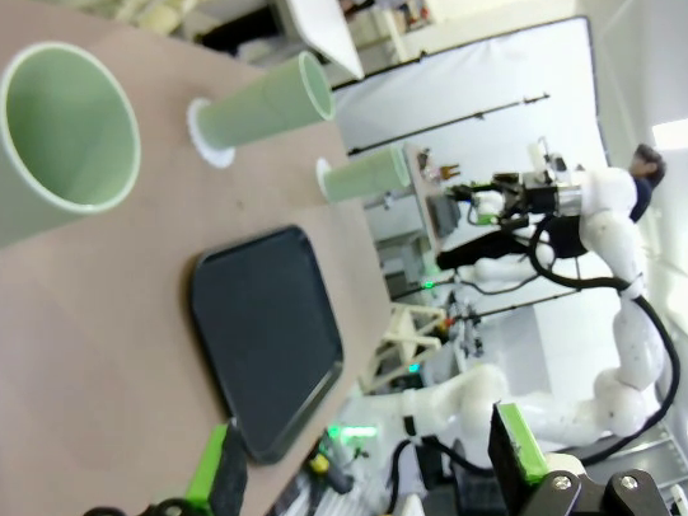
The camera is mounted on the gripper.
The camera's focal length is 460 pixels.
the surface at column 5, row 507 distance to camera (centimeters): 21.7
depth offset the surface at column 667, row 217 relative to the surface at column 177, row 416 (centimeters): 265.1
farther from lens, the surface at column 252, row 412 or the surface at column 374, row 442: surface at column 374, row 442
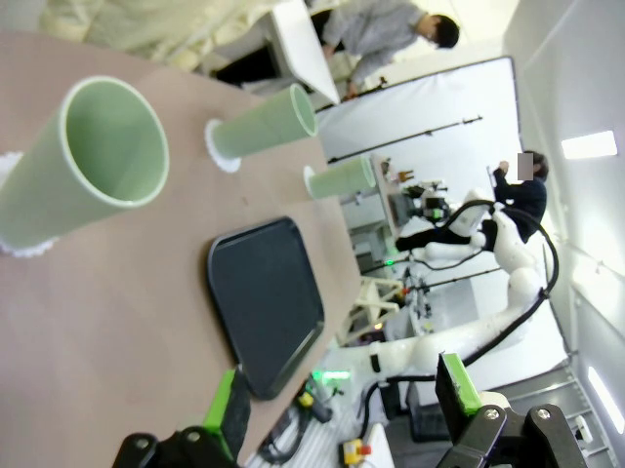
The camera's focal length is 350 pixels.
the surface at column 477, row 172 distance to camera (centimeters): 265.6
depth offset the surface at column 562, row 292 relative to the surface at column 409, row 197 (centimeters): 121.4
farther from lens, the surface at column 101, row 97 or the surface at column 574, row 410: surface at column 574, row 410
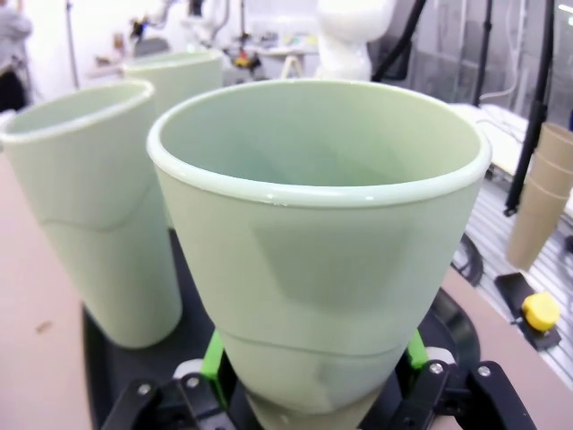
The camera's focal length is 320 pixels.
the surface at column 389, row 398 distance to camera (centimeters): 17.7
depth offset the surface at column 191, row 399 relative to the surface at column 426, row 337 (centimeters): -12.9
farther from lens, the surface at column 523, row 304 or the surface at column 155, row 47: surface at column 155, row 47
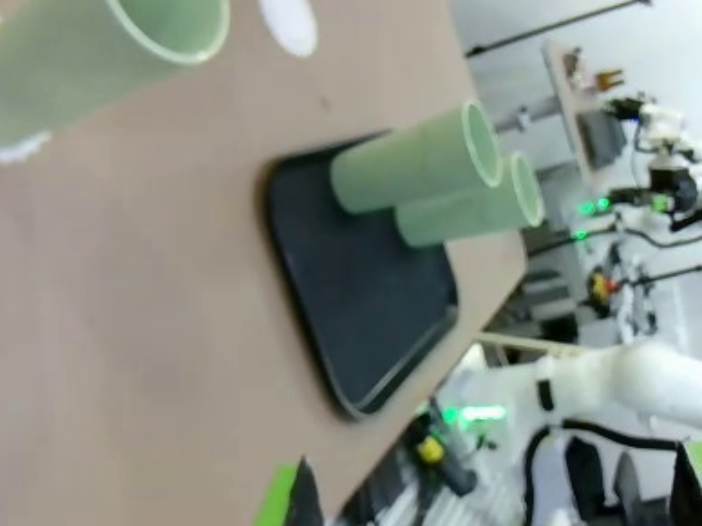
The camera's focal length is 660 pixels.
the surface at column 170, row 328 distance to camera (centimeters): 45.5
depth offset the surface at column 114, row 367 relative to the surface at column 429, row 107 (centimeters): -57.2
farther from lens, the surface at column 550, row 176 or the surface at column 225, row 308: surface at column 550, row 176
